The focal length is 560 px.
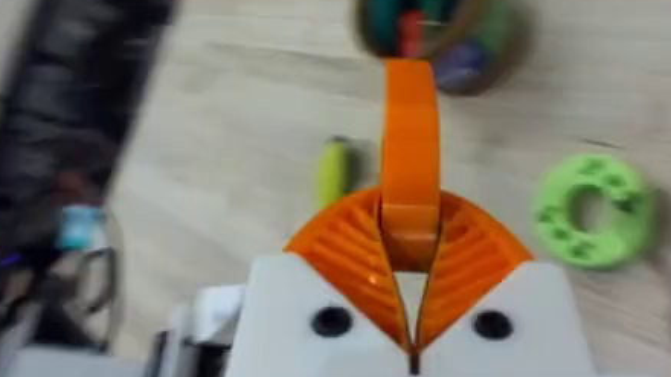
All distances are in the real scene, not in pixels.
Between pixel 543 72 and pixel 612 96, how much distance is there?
7.0cm

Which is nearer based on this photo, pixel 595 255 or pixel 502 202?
pixel 595 255

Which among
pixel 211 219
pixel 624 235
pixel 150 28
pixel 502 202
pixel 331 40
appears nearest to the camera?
pixel 624 235

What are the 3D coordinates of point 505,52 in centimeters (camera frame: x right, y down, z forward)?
(15.7, -12.6, 49.8)

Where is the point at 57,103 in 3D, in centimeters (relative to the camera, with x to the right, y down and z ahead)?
(-117.1, -36.5, 250.5)

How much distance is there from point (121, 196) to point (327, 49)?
1.514 feet

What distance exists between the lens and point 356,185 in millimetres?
607

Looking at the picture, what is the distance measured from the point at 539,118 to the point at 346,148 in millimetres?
214

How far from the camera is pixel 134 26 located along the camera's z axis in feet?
8.57

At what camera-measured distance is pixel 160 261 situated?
2.712 feet

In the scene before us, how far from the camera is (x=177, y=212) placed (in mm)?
831

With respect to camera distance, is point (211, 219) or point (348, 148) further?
point (211, 219)

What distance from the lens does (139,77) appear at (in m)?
2.58

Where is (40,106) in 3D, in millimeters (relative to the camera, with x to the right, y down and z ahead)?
(-1220, -346, 2468)

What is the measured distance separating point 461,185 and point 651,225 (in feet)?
0.57

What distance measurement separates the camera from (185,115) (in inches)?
35.10

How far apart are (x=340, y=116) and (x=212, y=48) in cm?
33.8

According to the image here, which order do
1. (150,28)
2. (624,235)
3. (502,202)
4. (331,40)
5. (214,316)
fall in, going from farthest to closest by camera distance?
1. (150,28)
2. (331,40)
3. (502,202)
4. (214,316)
5. (624,235)

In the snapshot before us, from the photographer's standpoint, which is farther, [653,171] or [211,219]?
[211,219]

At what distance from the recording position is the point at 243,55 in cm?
82.6

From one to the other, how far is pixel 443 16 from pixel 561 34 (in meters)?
0.11

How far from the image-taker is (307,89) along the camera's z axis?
708 mm

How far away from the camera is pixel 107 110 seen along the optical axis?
257.0 cm
